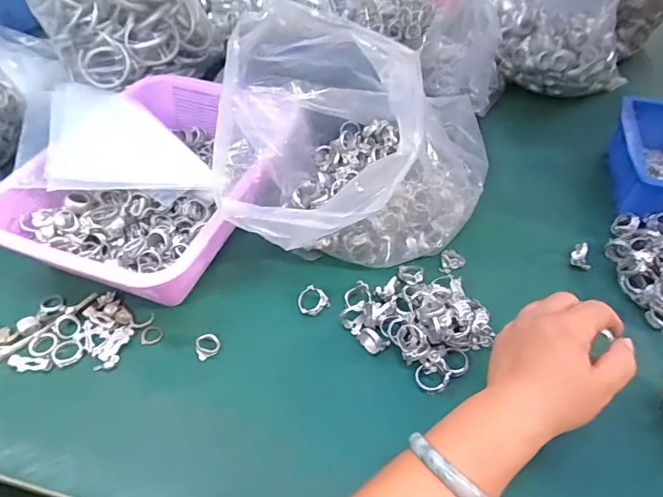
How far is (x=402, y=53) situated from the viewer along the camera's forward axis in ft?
1.25

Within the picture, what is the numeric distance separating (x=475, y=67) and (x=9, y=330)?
0.62 m

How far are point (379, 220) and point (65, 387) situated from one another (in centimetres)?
32.0

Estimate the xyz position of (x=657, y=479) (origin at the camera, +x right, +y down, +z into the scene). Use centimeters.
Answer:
(24.7, 17.5, 34.4)

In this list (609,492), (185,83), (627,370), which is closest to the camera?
(627,370)

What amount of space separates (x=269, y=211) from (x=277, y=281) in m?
0.09

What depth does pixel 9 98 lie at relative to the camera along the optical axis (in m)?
0.54

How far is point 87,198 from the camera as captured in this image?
478mm

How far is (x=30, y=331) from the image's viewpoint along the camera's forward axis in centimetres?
41.0

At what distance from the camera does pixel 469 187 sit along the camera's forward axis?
20.02 inches

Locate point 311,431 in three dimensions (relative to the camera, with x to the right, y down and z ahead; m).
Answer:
(-0.016, 0.148, 0.367)

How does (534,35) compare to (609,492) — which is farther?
(534,35)

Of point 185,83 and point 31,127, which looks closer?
point 31,127

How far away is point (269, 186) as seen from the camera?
45.4cm

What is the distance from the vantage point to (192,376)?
1.294 ft

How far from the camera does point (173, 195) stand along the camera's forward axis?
489 mm

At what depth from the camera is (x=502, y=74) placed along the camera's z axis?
67.7cm

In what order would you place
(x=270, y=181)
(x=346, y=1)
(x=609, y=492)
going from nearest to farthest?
(x=609, y=492)
(x=270, y=181)
(x=346, y=1)

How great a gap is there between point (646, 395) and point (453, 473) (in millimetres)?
226

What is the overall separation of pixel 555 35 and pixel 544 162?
0.568 ft

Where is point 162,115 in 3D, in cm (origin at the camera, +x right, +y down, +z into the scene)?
(-21.7, -17.1, 58.5)

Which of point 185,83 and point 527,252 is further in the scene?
point 185,83

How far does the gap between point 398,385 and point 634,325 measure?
241mm
